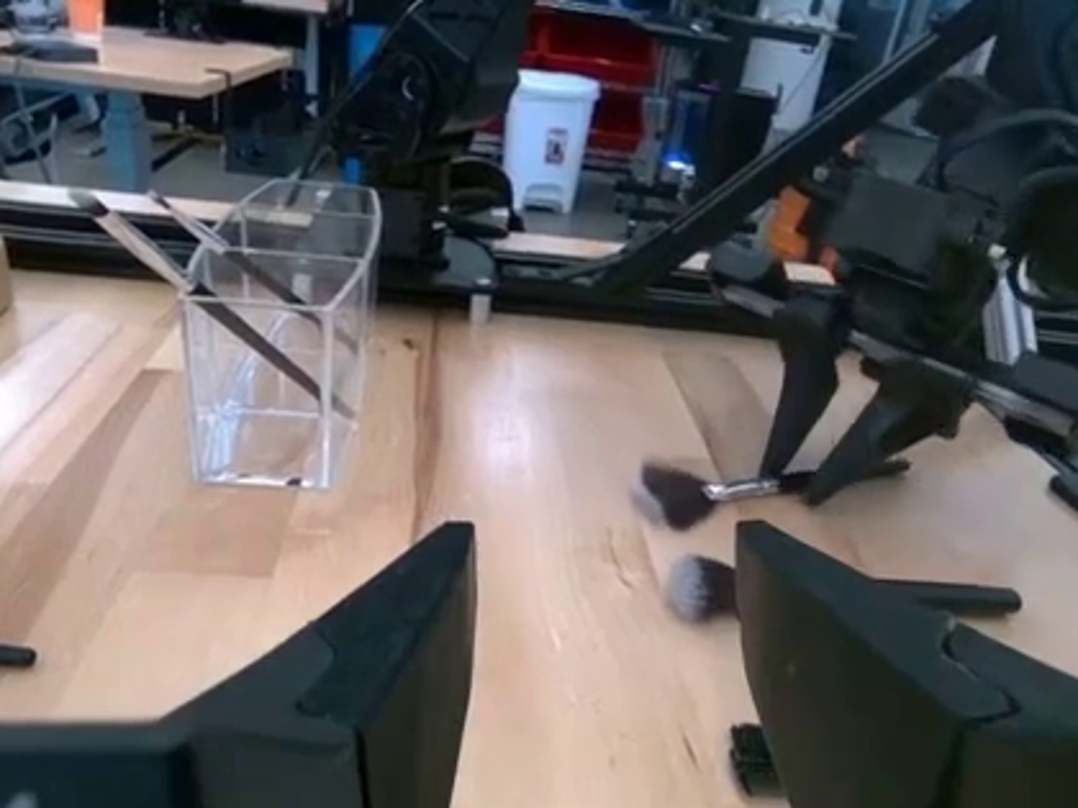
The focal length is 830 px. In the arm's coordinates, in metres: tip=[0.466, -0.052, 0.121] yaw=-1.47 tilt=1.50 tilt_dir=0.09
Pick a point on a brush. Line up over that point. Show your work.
Brush: at (676, 498)
Going straight down, the gripper lands: below the picture
Gap right in the picture ≈ 0.067 m
Gap up in the picture ≈ 0.227 m
Picture right, in the arm's axes = (cos(yaw), sin(yaw)) = (cos(-1.47), sin(-1.47)) = (0.101, -0.995)
Picture up, in the arm's axes = (-sin(yaw), cos(yaw)) = (0.995, 0.101)
Move = gap right * picture right + gap up * picture up = 0.067 * (0.101, -0.995) + 0.227 * (0.995, 0.101) = (0.233, -0.044) m
New position = tip + move = (0.466, -0.052) + (0.233, -0.044) = (0.699, -0.096) m
Length of the move = sqrt(0.233^2 + (-0.044)^2) = 0.237 m
Already lined up (within 0.02 m)? 0.237 >= 0.02, so no
